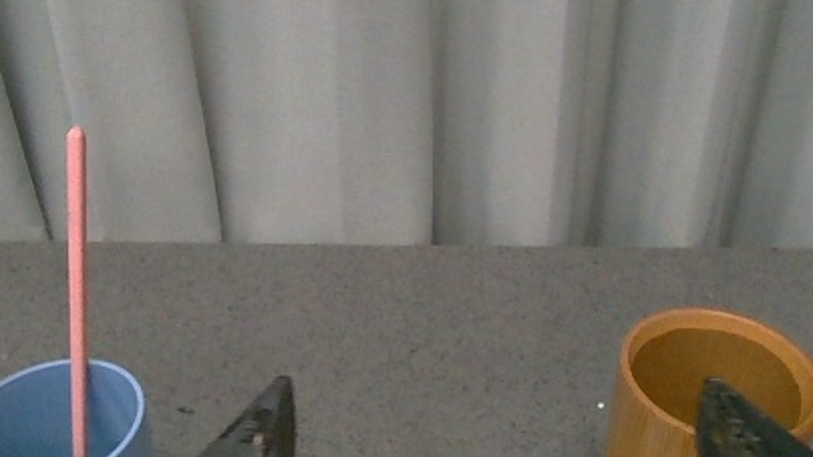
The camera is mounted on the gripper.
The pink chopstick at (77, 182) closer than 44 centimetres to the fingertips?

Yes

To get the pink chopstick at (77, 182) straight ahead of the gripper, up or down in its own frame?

Down

